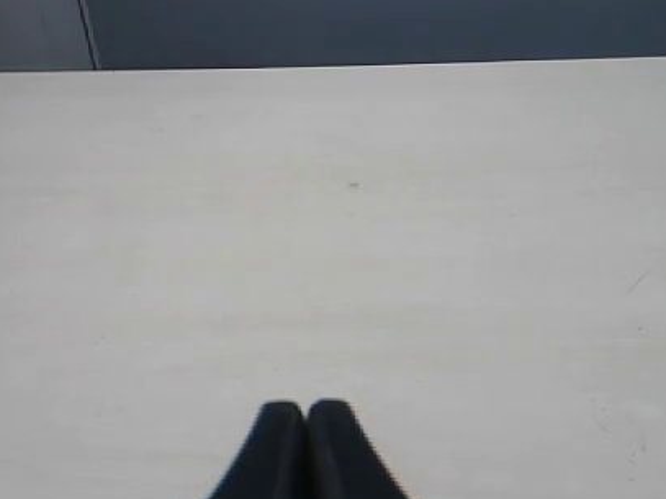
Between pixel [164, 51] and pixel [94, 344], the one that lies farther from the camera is pixel [164, 51].
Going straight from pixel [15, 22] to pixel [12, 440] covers 27.8 inches.
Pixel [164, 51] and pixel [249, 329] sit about 23.9 inches from each other.
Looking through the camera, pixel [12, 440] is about 14.1 inches away.
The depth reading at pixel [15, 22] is 36.5 inches.
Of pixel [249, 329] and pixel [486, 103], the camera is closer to pixel [249, 329].
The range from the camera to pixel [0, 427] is 14.4 inches.
